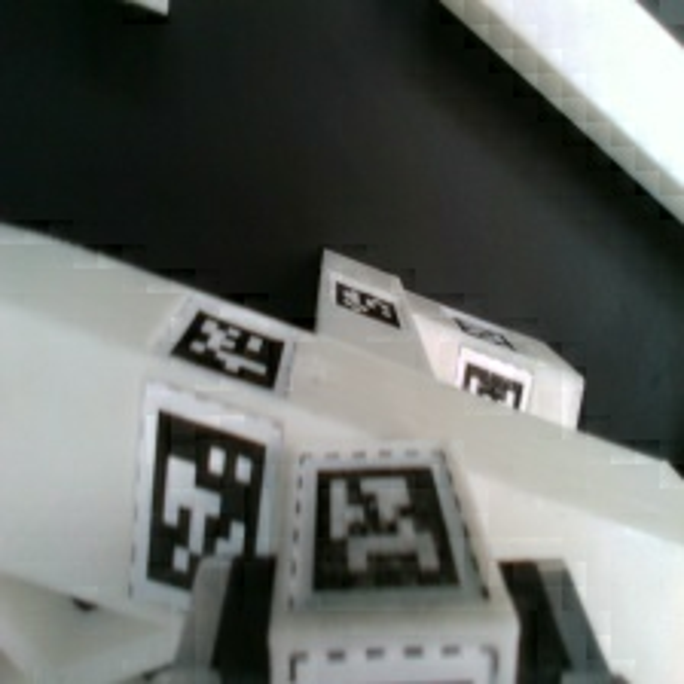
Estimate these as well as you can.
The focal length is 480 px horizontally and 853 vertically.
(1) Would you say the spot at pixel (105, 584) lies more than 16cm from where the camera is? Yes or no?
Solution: no
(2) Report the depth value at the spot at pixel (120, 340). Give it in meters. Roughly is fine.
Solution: Approximately 0.09m.
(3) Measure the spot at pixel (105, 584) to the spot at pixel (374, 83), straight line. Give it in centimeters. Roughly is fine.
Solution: Around 13cm, point to point.
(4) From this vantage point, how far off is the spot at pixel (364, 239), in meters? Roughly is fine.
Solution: Estimated at 0.19m.
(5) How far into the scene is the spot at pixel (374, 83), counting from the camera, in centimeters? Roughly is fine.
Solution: About 18cm.
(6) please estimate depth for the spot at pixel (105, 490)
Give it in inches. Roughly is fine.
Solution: Its depth is about 4in.
